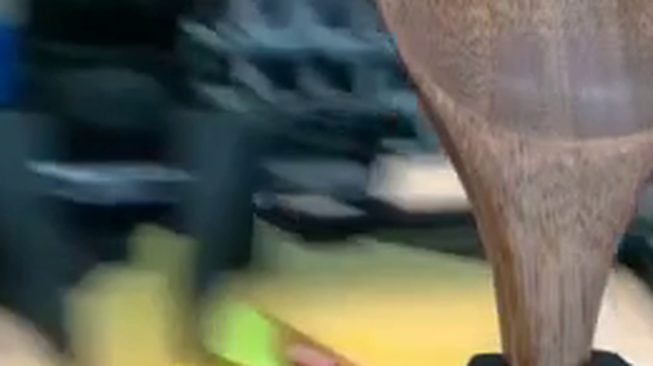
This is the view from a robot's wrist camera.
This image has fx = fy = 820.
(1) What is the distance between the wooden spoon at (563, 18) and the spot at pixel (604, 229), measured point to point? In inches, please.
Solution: 1.2in
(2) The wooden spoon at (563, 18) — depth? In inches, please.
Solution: 4.3in
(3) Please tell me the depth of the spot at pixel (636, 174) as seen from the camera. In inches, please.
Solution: 4.1in
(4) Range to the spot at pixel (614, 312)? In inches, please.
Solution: 22.6in
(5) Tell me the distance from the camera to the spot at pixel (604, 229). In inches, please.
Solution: 4.0in
